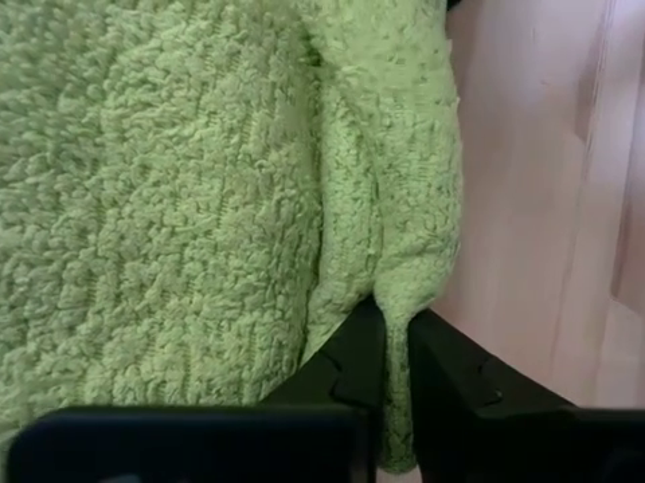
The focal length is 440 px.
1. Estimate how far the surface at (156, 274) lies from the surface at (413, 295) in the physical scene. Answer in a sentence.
The estimated distance from the surface at (156, 274) to the surface at (413, 295) is 5.4 centimetres.
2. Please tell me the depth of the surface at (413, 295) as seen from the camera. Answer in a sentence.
Seen from the camera, the surface at (413, 295) lies at a depth of 9.7 centimetres.
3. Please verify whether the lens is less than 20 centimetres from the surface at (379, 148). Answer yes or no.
Yes.
